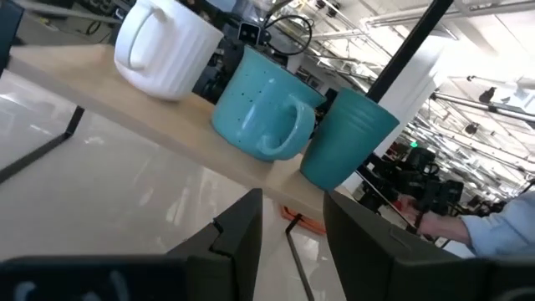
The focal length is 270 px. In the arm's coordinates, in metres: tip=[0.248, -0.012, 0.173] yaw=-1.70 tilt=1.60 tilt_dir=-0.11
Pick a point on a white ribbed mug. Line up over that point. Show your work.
White ribbed mug: pixel (167, 50)
Where the gripper would land: below the picture
Gap right in the picture: about -0.128 m
Gap up in the picture: about 0.175 m
Picture right, in the arm's axes = (cos(yaw), sin(yaw)) = (cos(-1.70), sin(-1.70)) = (-0.129, -0.992)
Picture up, in the arm's axes = (-sin(yaw), cos(yaw)) = (0.992, -0.129)
Move = gap right * picture right + gap up * picture up = -0.128 * (-0.129, -0.992) + 0.175 * (0.992, -0.129) = (0.190, 0.104) m
New position = tip + move = (0.248, -0.012) + (0.190, 0.104) = (0.438, 0.092) m
Distance to move = sqrt(0.190^2 + 0.104^2) = 0.217 m
Lined up before moving (within 0.02 m)? 0.217 >= 0.02, so no
